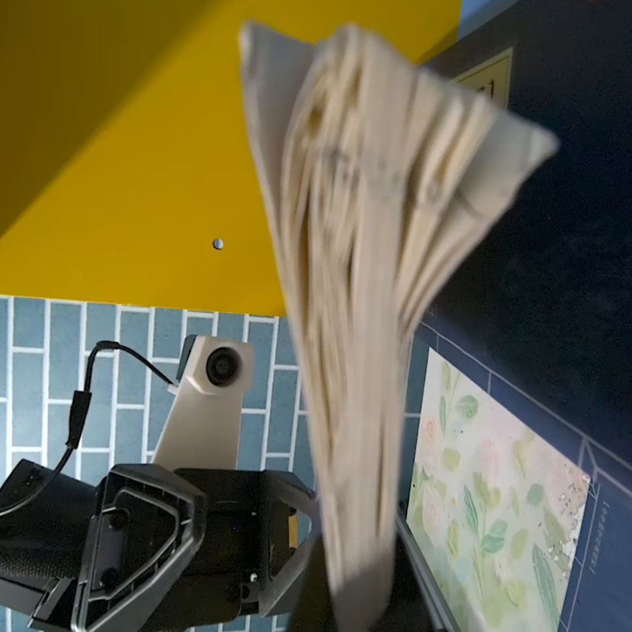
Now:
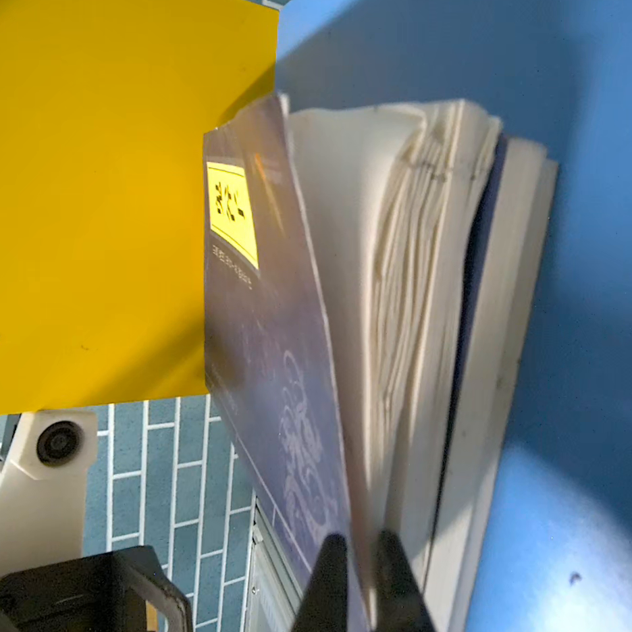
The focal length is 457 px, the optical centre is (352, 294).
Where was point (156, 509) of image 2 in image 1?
hidden
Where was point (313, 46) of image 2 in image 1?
out of view
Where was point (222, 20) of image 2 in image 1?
out of view
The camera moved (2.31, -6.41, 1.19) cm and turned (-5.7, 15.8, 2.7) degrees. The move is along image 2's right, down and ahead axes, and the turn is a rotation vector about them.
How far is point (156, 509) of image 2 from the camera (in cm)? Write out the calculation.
Match in image 1: hidden, so can't triangulate
Estimated depth ≈ 65.4 cm
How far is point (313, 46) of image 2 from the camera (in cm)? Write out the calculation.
Match in image 1: out of view, so can't triangulate
Estimated depth ≈ 20.4 cm
